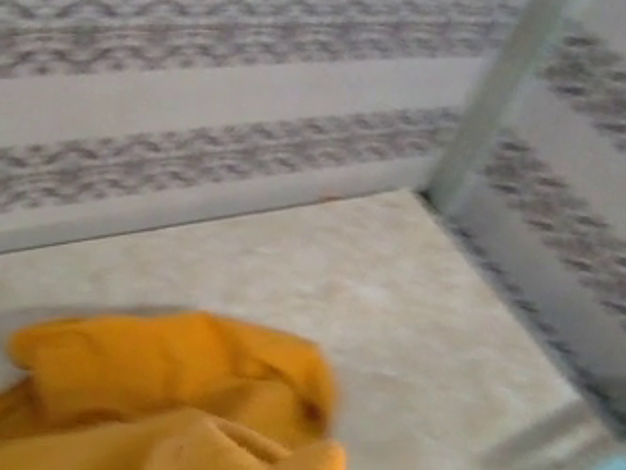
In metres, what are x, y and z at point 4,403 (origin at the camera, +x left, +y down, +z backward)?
(0.222, 0.121, -0.512)

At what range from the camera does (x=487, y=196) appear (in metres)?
0.875

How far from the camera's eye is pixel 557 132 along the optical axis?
2.574 ft

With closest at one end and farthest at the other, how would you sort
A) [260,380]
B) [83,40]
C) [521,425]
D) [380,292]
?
[83,40] < [260,380] < [521,425] < [380,292]

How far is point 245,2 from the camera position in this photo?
0.590 metres

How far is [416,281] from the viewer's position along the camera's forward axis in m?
0.766

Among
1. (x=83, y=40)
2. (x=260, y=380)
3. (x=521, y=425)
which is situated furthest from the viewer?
(x=521, y=425)

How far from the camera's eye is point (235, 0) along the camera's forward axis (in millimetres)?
583

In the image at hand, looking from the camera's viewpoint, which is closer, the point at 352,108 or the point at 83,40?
the point at 83,40

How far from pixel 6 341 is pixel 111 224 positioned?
0.163 m

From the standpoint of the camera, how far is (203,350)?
22.83 inches

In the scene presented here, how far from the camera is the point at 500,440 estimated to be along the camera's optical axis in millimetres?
651

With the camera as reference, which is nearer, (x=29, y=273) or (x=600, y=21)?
(x=29, y=273)

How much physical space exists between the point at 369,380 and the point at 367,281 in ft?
0.403

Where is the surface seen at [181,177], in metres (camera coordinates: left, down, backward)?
(0.124, -0.053, -0.691)

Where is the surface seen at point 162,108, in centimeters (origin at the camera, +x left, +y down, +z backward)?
(12.7, -10.6, -62.1)

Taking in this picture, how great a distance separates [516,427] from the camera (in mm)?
667

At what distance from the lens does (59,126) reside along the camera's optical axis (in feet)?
1.899

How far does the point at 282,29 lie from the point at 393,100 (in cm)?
18.2

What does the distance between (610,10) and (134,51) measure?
0.443 m

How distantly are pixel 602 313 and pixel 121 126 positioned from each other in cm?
50.9

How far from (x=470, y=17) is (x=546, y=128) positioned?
0.475ft

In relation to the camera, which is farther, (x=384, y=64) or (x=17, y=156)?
(x=384, y=64)
